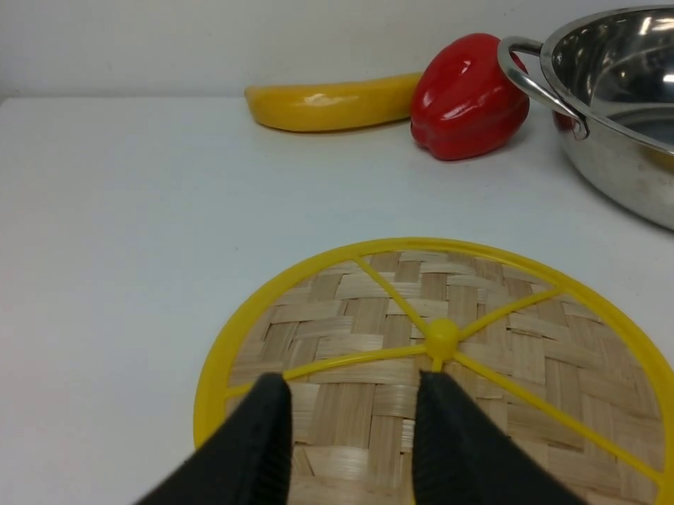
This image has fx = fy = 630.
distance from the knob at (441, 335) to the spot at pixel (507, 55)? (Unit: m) 0.235 m
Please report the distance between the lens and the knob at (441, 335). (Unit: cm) 28.7 cm
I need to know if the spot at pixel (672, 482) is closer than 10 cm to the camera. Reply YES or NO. NO
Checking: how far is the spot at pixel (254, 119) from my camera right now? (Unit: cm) 52.8 cm
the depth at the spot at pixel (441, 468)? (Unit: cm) 9.4 cm
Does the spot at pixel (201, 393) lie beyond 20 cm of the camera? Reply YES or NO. YES
